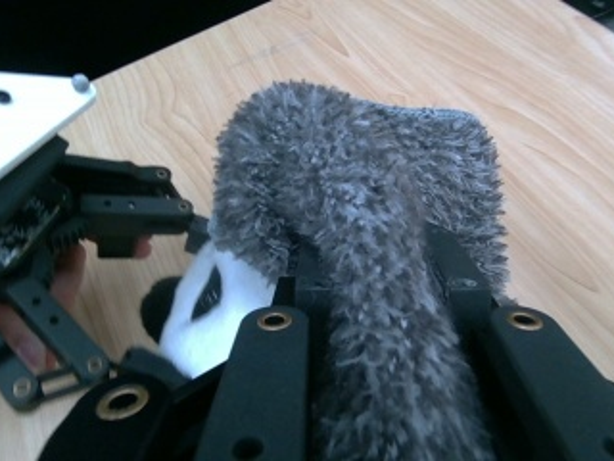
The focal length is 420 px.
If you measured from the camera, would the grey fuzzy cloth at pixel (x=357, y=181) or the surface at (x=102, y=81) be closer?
It's the grey fuzzy cloth at pixel (x=357, y=181).
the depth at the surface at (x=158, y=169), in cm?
About 22.2 cm.
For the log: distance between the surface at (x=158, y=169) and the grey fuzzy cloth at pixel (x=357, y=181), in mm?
~160 mm
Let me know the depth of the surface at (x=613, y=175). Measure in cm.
Roughly 26.7 cm from the viewpoint.
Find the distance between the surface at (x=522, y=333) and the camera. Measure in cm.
That's 6.6 cm.
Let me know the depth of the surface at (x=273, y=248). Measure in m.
It's 0.107 m away.
